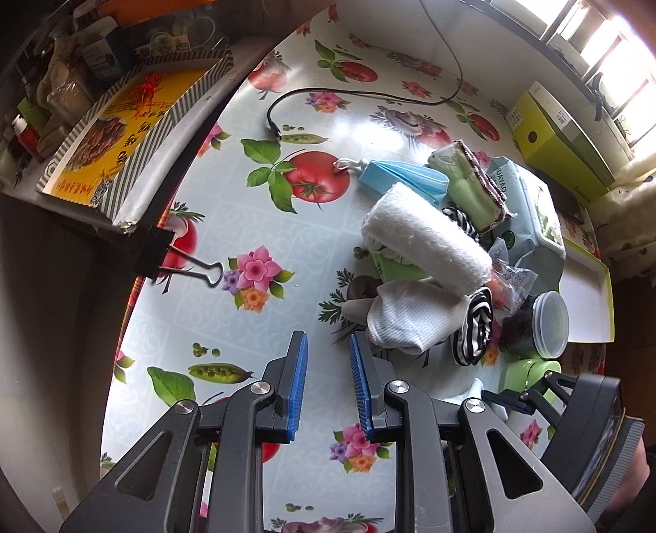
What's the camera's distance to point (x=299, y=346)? The distance from the camera to point (x=299, y=346) is 4.1 in.
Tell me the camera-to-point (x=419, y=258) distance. The camera sees point (x=419, y=258) at a depth of 6.8 in.
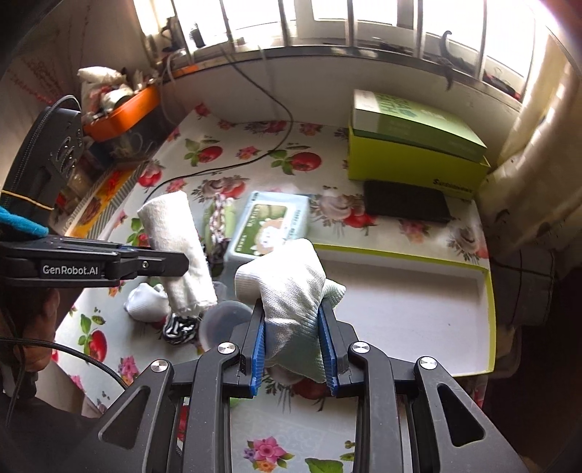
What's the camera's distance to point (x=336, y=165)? The distance from the camera to point (x=336, y=165) is 16.8 in.
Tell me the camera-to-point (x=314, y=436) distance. The camera sees point (x=314, y=436) at a depth of 7.6 in.
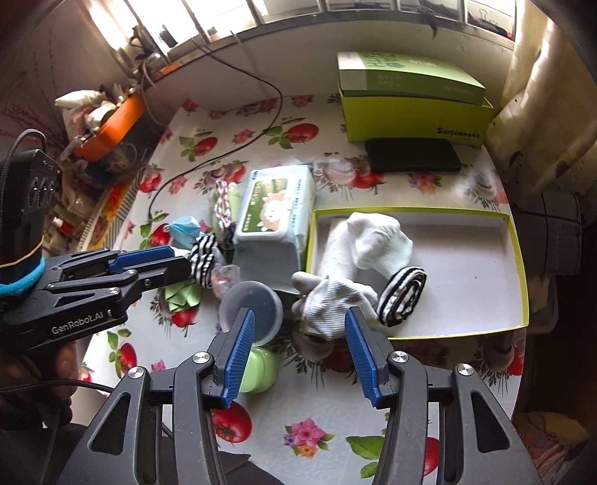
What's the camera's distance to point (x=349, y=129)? The distance from the camera to point (x=349, y=129) is 13.7 in.
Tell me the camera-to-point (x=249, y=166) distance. The camera sees point (x=249, y=166) at a depth of 16.2 in.
